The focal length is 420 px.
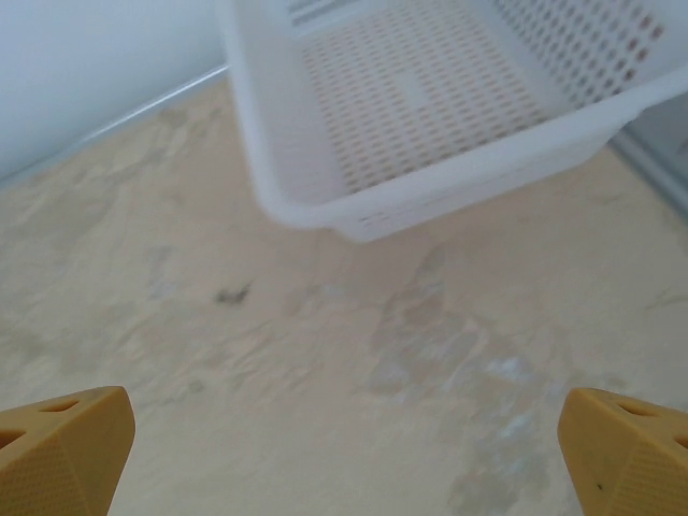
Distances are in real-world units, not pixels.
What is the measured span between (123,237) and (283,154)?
0.720ft

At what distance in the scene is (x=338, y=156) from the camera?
0.377 m

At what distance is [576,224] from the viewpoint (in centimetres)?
30.0

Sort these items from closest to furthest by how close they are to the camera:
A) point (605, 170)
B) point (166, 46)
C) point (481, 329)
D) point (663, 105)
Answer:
point (481, 329) → point (605, 170) → point (663, 105) → point (166, 46)

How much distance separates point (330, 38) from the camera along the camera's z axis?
451 millimetres

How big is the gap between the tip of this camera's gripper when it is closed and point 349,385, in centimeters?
20.5

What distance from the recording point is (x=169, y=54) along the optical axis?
53.4 cm

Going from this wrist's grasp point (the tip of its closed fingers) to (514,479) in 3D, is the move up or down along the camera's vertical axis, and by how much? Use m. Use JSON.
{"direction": "down", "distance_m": 0.096}

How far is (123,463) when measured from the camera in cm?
9.3

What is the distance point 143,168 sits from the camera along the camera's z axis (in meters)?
0.446

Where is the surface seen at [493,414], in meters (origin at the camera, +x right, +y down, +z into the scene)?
(0.094, 0.098, 0.260)

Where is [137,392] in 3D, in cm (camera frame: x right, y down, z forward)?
(-16.0, 10.8, 32.9)

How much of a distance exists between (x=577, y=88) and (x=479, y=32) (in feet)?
0.427

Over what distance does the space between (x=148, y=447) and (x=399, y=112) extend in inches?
13.34

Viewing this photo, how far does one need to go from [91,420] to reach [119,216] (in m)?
0.389

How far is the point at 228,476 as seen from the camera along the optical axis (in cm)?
28.4

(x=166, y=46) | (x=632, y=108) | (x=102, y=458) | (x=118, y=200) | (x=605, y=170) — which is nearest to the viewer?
(x=102, y=458)

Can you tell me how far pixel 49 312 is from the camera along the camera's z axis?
15.32 inches

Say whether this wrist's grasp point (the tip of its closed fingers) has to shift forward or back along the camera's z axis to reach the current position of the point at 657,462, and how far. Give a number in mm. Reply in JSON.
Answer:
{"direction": "back", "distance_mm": 27}

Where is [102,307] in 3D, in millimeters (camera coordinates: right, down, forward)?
(-213, 47, 376)

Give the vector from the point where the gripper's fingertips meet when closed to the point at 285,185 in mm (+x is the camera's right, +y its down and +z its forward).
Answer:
(-35, -76, 164)

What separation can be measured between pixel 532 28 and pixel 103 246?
1.401 feet

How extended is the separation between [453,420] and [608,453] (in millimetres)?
199

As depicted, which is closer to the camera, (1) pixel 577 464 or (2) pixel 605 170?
(1) pixel 577 464

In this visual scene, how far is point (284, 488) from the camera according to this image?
272 millimetres

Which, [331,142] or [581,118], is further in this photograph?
[331,142]

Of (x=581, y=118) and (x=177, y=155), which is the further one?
(x=177, y=155)
